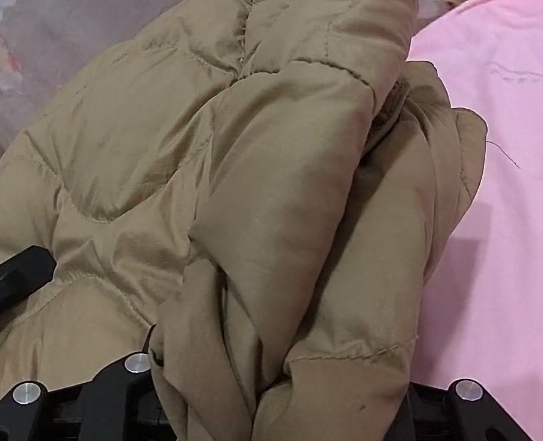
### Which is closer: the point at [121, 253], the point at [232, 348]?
the point at [232, 348]

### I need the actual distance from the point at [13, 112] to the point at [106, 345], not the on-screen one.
approximately 79.8 centimetres

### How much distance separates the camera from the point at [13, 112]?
approximately 65.2 centimetres

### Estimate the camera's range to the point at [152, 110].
approximately 14.3 centimetres

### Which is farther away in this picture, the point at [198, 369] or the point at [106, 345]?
the point at [106, 345]

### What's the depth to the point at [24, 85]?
approximately 59.4 centimetres

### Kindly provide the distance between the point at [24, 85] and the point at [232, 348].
approximately 77.5 centimetres

